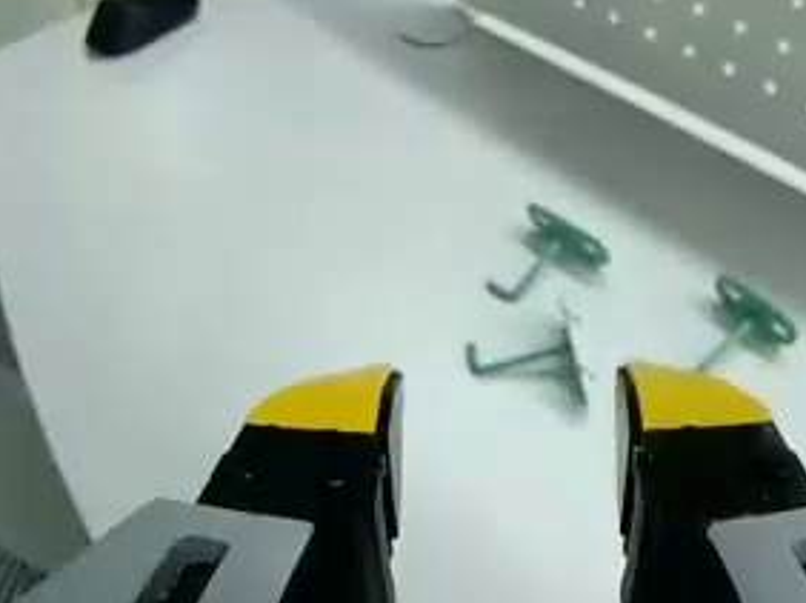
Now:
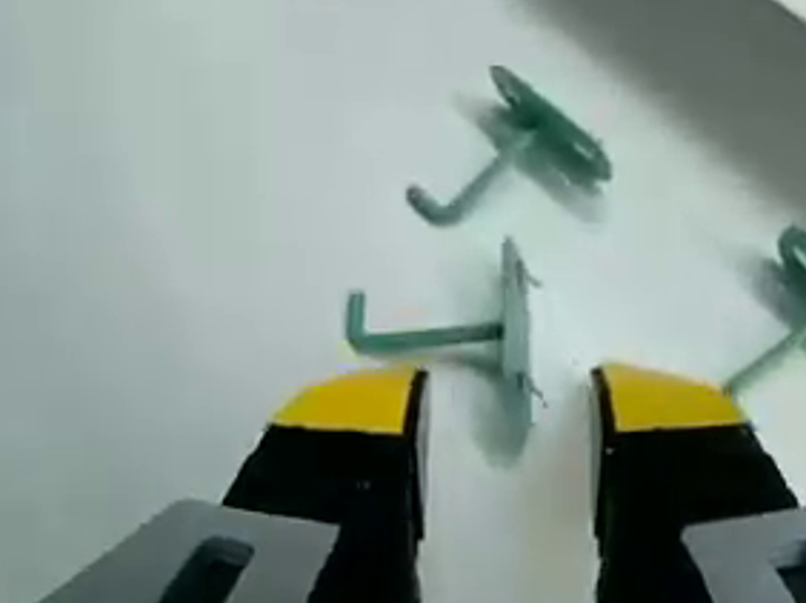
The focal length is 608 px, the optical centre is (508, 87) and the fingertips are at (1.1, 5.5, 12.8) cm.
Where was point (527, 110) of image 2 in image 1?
[553, 228]
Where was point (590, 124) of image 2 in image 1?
[596, 233]
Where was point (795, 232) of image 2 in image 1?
[727, 278]
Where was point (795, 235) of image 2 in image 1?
[727, 280]
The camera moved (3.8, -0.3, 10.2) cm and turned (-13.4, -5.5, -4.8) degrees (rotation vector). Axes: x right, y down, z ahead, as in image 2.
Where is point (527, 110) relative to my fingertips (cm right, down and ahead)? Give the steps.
Match in image 1: (553, 228)
Lens distortion: small
With the camera's turn undone = (553, 228) rotated by (13.4, 5.5, 4.8) degrees = (605, 90)
Parallax in x = 605 - 527 = 78 px
Pixels from centre = 605 - 508 = 97 px
Depth = (focal length × move right - pixels from centre × move ahead) / parallax = (608 × 3.8 - 97 × 10.2) / 78 = (2310.4 - 989.4) / 78 = 1321 / 78 = 16.9 cm
Right of the camera = (x - centre x) × depth / focal length = (527 - 508) × 16.9 / 608 = 0.5 cm
Down from the camera = (y - centre y) × depth / focal length = (110 - 87) × 16.9 / 608 = 0.6 cm
Offset = (right, down, depth) - fingertips = (0.5, 0.6, 16.9) - (1.1, 5.5, 12.8) = (-0.6, -4.9, 4.1) cm
Between the fingers? no
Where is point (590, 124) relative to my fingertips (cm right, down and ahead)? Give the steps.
Match in image 1: (596, 233)
Lens distortion: too large to triangulate
Depth by eye ≈ 17.9 cm
Right of the camera = (x - centre x) × depth / focal length = (590 - 508) × 17.9 / 608 = 2.4 cm
Down from the camera = (y - centre y) × depth / focal length = (124 - 87) × 17.9 / 608 = 1.1 cm
Offset = (right, down, depth) - fingertips = (2.4, 1.1, 17.9) - (1.1, 5.5, 12.8) = (1.3, -4.4, 5.1) cm
Between the fingers? no
